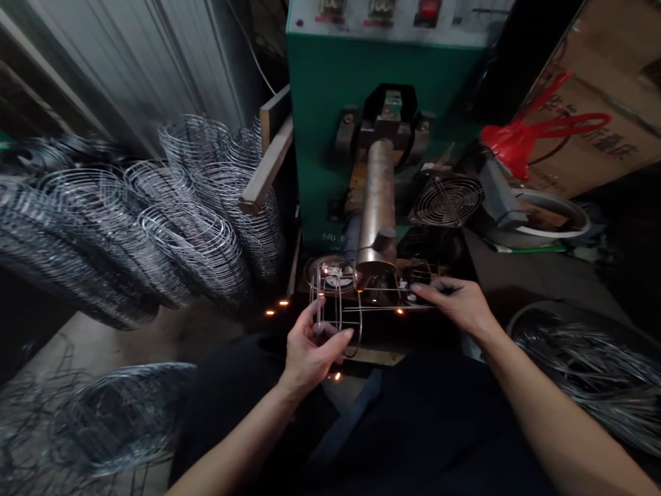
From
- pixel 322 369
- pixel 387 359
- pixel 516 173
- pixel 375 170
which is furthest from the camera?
pixel 387 359

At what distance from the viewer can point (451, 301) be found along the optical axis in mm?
325

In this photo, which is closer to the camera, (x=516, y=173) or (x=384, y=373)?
(x=516, y=173)

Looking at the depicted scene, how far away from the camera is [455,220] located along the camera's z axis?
560mm

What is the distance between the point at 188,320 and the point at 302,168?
0.90m

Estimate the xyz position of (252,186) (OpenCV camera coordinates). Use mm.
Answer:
(-122, -127, 363)

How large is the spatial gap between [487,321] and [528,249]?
710 millimetres

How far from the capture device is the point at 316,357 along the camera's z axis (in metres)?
0.29

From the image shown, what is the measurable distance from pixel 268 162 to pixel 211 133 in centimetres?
47.1

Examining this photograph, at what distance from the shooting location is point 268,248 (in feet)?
2.35

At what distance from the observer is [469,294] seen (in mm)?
325

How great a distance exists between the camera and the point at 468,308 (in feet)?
1.04

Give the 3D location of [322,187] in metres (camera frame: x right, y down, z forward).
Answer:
(-0.021, -0.208, 0.604)

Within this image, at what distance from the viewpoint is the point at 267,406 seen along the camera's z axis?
28.2cm

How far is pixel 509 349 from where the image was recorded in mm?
293

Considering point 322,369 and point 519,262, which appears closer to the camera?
point 322,369

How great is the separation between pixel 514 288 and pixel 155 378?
1000mm

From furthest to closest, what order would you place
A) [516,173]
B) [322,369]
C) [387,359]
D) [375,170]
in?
[387,359] → [516,173] → [375,170] → [322,369]

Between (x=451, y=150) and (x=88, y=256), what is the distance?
97.0 cm

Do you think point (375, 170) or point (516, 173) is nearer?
point (375, 170)

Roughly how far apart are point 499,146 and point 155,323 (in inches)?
54.57

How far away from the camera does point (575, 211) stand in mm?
807

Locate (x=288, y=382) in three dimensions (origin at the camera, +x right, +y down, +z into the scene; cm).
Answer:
(-5.2, 22.1, 28.9)
